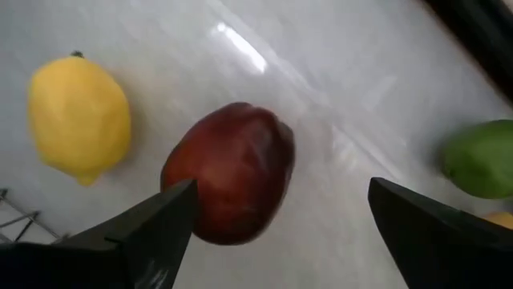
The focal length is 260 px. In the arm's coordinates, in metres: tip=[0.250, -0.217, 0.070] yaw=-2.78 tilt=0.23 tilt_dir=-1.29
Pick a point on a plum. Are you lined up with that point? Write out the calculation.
Plum: pixel (230, 170)
Spot straight below the gripper: (281, 181)
Gap right in the image ≈ -0.023 m
Gap up in the image ≈ 0.008 m
Image right, in the arm's axes = (cos(yaw), sin(yaw)) = (cos(-2.78), sin(-2.78)) = (-0.935, -0.354)
Image up, in the arm's axes = (-sin(yaw), cos(yaw)) = (0.354, -0.935)
Move = gap right × image right + gap up × image up = -0.023 × (-0.935, -0.354) + 0.008 × (0.354, -0.935) = (0.024, 0.001) m
Goal = tip + move = (0.250, -0.217) + (0.024, 0.001) = (0.274, -0.216) m
Distance to move = √(0.024² + 0.001²) = 0.024 m
Lined up (within 0.02 m)? 0.024 ≥ 0.02, so no
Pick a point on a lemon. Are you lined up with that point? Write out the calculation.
Lemon: pixel (78, 116)
Spot straight below the gripper: (281, 181)
Gap right in the image ≈ -0.100 m
Gap up in the image ≈ 0.029 m
Image right, in the arm's axes = (cos(yaw), sin(yaw)) = (cos(-2.78), sin(-2.78)) = (-0.935, -0.354)
Image up, in the arm's axes = (-sin(yaw), cos(yaw)) = (0.354, -0.935)
Move = gap right × image right + gap up × image up = -0.100 × (-0.935, -0.354) + 0.029 × (0.354, -0.935) = (0.104, 0.008) m
Goal = tip + move = (0.250, -0.217) + (0.104, 0.008) = (0.354, -0.209) m
Distance to move = √(0.104² + 0.008²) = 0.104 m
Lined up (within 0.02 m)? 0.104 ≥ 0.02, so no
